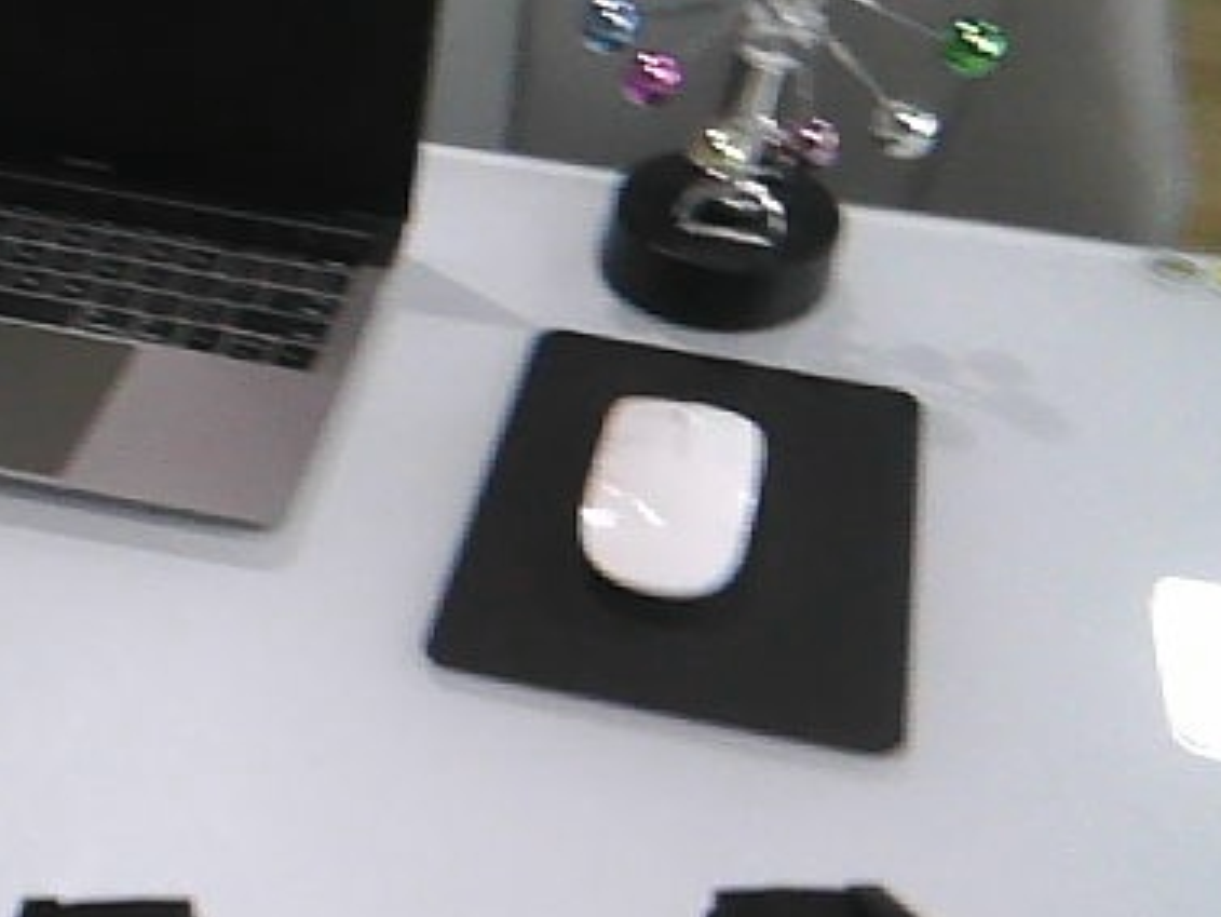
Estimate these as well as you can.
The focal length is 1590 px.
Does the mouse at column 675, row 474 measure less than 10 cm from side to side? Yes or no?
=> yes
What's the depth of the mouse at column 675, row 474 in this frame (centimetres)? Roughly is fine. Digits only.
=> 58
